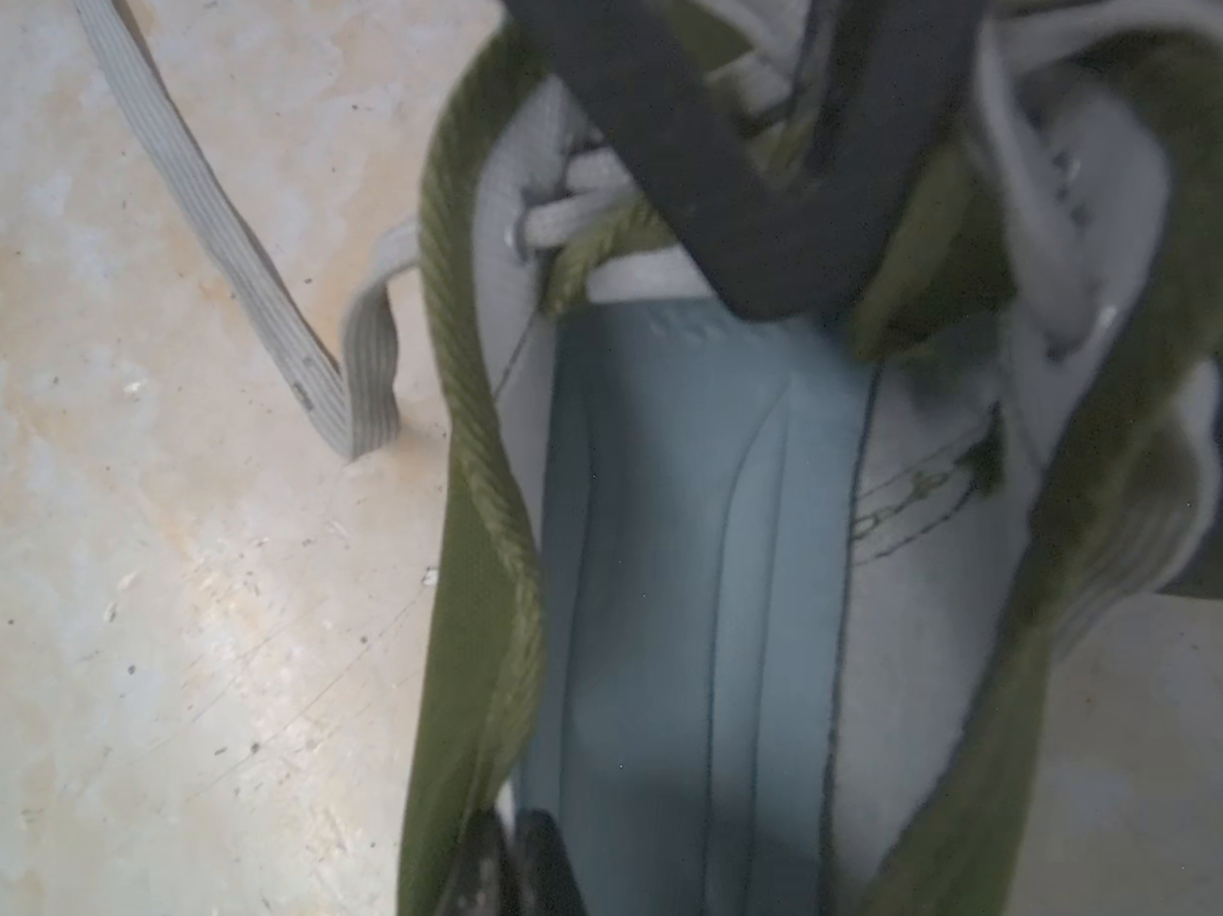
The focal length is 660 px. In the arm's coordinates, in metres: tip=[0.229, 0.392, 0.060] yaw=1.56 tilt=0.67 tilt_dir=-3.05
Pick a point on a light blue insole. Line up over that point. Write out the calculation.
Light blue insole: pixel (715, 761)
Going straight down, the gripper lands at: (519, 823)
Error right in the image ~ 0.037 m
Error up in the image ~ -0.001 m
Image right, in the arm's axes = (cos(yaw), sin(yaw)) = (cos(1.56), sin(1.56)) = (0.011, 1.000)
Image up, in the arm's axes = (-sin(yaw), cos(yaw)) = (-1.000, 0.011)
Move = error right * image right + error up * image up = 0.037 * (0.011, 1.000) + (-0.001) * (-1.000, 0.011) = (0.001, 0.037) m
Goal = tip + move = (0.229, 0.392) + (0.001, 0.037) = (0.230, 0.429) m
Length of the move = sqrt(0.001**2 + 0.037**2) = 0.037 m
Lined up before moving (within 0.02 m)? 0.037 >= 0.02, so no
